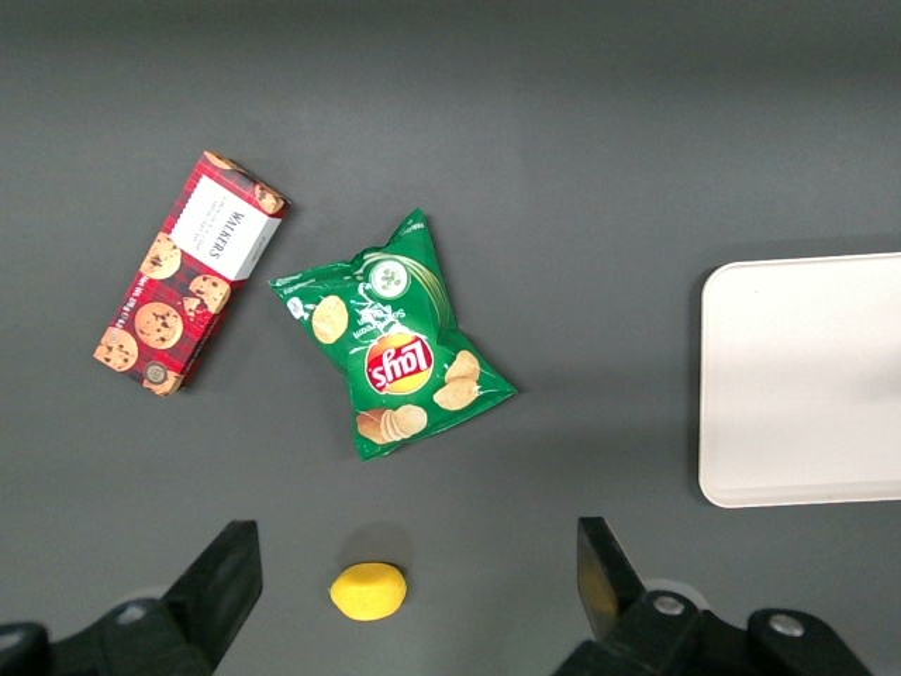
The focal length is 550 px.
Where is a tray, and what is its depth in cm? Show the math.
Position in the image: (803, 331)
Edges: (800, 259), (800, 503)
Apparent span = 503 - 259 = 244 px
True span ≈ 25.6 cm
Depth = focal length × true span / apparent span = 550 × 25.6 / 244 = 57.7 cm
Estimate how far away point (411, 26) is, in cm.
49.3
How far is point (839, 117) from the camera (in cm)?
51.0
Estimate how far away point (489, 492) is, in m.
0.578
